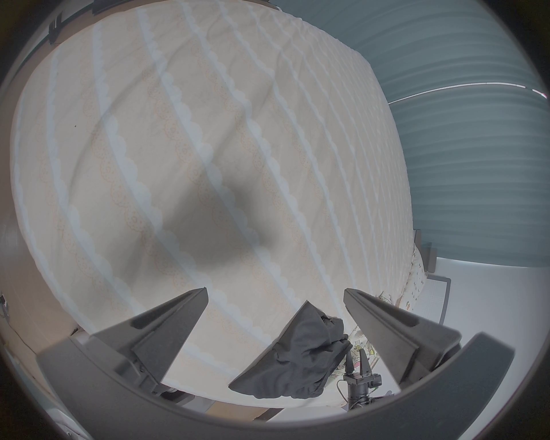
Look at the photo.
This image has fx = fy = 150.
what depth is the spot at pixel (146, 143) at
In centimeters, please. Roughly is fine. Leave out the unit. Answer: 11
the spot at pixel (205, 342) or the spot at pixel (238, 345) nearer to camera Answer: spot at pixel (205, 342)
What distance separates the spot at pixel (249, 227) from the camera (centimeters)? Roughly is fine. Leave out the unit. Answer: 18
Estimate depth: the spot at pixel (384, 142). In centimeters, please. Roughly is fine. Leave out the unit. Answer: 48
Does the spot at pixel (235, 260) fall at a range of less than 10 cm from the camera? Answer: no
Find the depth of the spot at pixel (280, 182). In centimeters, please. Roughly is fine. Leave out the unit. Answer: 20
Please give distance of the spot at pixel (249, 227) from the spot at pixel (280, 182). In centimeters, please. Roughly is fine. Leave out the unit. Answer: 7
